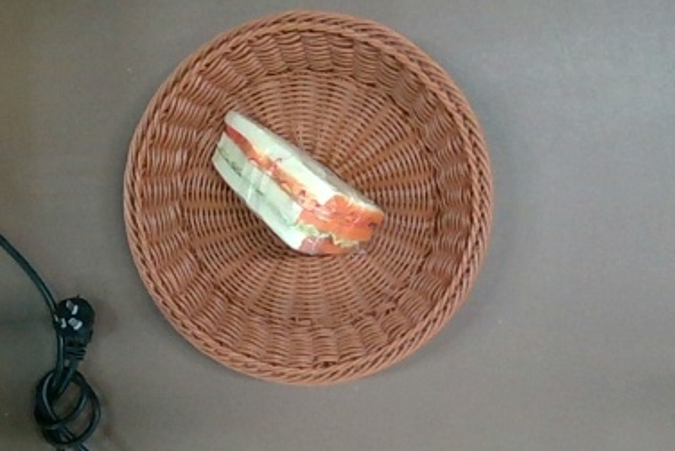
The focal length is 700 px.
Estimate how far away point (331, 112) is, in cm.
57.8
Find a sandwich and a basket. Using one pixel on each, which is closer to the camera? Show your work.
Sandwich: pixel (291, 187), depth ≈ 49.3 cm
Basket: pixel (399, 103), depth ≈ 57.0 cm
Compare the depths: 49.3 < 57.0
Answer: sandwich
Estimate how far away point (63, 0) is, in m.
0.587
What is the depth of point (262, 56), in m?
0.554
